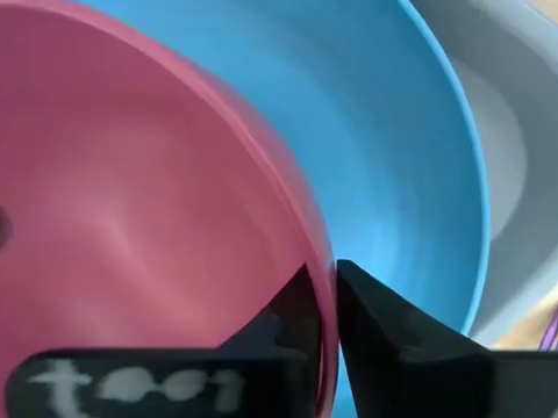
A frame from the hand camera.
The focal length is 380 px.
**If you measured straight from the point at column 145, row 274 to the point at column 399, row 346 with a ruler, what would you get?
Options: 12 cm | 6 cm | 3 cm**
12 cm

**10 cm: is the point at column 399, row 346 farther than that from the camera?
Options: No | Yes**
No

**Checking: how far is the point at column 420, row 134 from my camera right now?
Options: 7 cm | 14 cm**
14 cm

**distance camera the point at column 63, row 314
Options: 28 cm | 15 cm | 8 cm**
15 cm

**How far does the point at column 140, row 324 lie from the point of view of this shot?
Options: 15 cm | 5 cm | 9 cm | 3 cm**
15 cm

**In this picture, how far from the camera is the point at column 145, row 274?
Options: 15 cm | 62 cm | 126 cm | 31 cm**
15 cm

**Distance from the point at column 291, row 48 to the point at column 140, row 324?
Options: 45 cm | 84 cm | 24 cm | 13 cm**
13 cm

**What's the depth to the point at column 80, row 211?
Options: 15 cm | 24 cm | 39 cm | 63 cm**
15 cm

